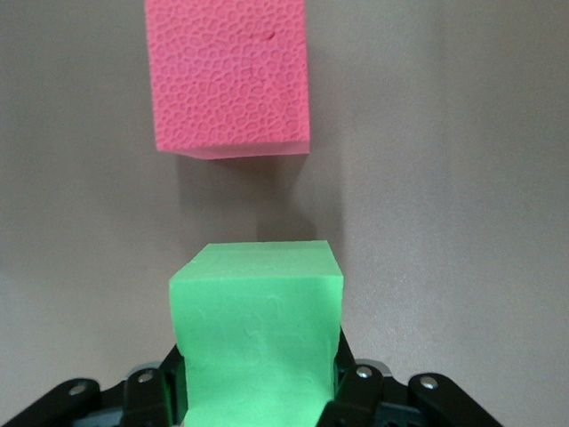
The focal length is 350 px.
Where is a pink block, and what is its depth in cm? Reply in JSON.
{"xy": [229, 75], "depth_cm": 12.4}
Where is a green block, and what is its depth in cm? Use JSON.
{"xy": [258, 306], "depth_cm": 11.7}
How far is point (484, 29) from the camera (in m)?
0.18
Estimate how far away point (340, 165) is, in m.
0.19
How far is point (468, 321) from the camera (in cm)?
19.6
